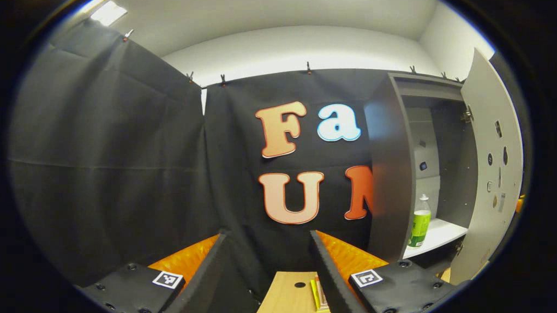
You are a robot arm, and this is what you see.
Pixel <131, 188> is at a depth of 15.7 in.
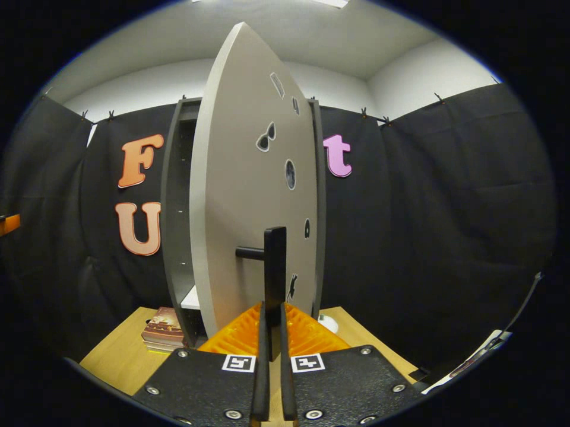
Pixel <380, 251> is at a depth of 40.8 in.
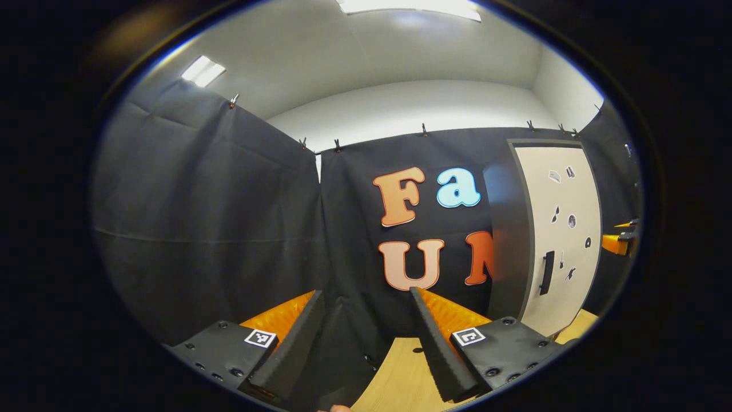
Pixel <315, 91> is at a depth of 64.0 in.
